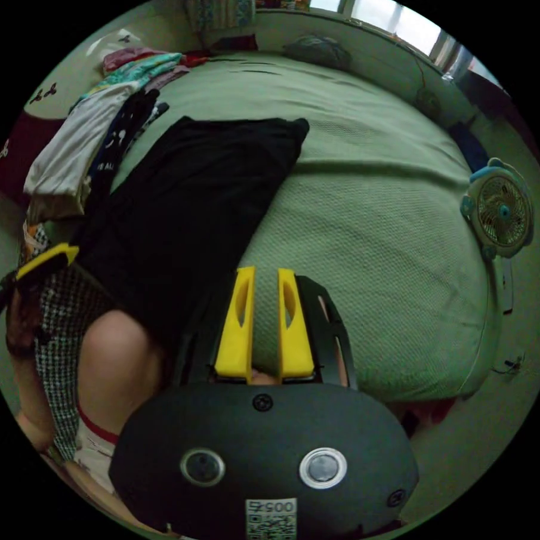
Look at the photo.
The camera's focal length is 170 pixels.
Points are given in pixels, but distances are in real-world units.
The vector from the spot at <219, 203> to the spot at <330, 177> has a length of 205 mm.
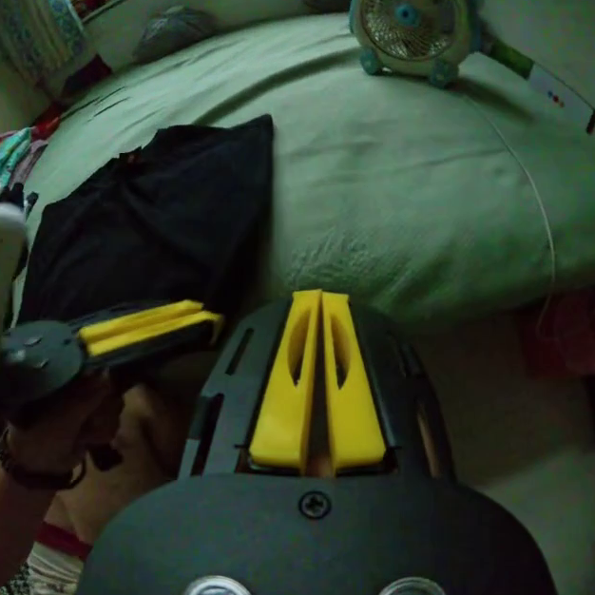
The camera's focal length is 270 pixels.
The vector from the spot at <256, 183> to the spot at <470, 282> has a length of 321 mm.
